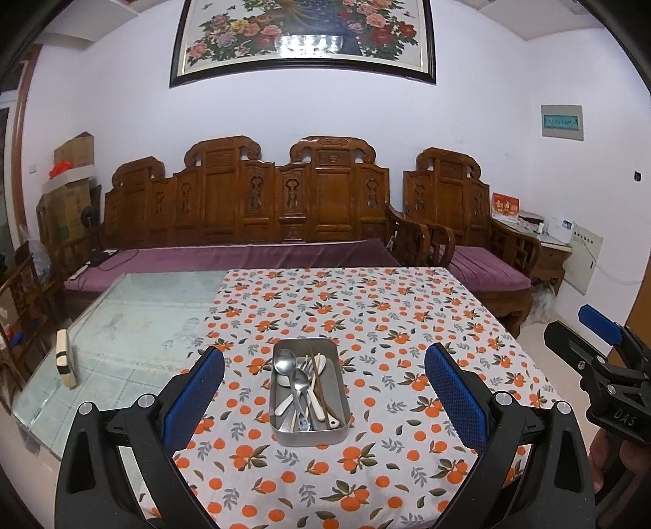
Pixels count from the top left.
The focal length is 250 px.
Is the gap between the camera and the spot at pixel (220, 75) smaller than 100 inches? Yes.
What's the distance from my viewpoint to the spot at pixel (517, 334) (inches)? 47.6 inches.
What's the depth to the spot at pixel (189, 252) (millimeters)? 1334 millimeters.
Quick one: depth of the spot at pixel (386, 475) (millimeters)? 275 millimeters.
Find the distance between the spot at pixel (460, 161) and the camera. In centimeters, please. 140.9 centimeters.
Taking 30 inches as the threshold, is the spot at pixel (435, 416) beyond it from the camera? No.
